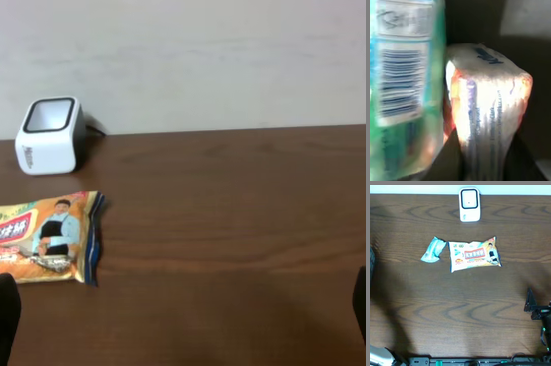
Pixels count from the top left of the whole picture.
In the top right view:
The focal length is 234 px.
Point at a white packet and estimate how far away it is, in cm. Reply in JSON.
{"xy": [488, 107], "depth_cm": 7.2}
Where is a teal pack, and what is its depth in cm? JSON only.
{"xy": [395, 78], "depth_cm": 8.6}
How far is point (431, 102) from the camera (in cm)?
9.2
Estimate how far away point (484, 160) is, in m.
0.073
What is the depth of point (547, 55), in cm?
11.2
